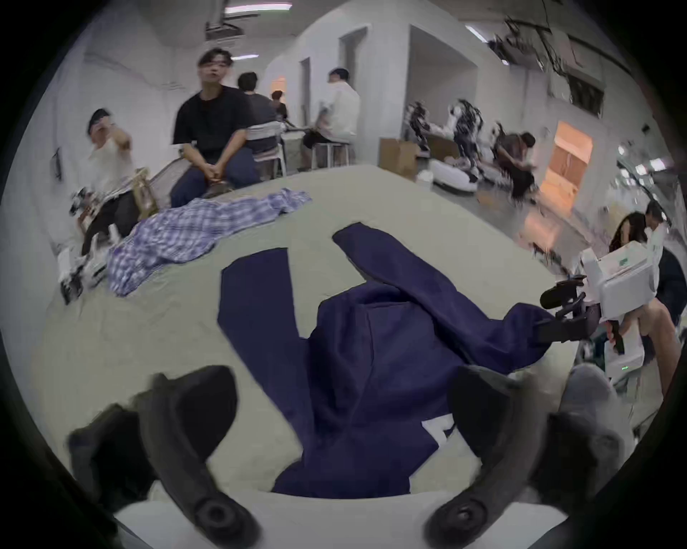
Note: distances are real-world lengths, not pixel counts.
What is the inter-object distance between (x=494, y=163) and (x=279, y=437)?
14.353 ft

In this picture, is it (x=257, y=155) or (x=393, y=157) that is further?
(x=393, y=157)

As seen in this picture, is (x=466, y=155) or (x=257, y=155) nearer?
(x=257, y=155)

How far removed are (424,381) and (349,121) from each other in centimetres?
216.4

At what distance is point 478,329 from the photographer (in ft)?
0.888

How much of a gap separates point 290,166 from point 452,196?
1.969 meters

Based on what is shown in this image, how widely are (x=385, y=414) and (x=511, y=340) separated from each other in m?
0.228

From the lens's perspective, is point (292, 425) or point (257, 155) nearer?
point (292, 425)

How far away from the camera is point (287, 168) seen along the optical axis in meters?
2.235

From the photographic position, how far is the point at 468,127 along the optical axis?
5.302 ft

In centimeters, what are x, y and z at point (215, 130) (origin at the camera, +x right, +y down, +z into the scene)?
(-73.7, -83.2, 81.9)

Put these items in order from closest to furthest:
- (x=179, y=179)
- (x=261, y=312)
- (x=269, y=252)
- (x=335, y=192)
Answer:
(x=261, y=312)
(x=269, y=252)
(x=335, y=192)
(x=179, y=179)

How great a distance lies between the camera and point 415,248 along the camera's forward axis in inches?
18.27

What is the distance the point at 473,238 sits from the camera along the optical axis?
509 mm

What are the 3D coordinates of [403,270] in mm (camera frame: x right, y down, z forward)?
(116, -9, 380)

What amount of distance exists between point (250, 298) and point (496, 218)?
2453mm

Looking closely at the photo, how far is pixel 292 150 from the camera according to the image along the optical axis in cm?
206.1

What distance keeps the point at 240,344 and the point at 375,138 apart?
9.725 ft

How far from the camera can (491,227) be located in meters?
0.563

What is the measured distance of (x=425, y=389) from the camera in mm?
219

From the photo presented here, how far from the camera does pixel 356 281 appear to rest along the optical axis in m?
0.385

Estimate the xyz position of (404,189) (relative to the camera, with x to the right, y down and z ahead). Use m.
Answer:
(0.245, -0.344, 0.742)

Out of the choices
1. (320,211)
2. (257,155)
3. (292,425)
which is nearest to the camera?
(292,425)
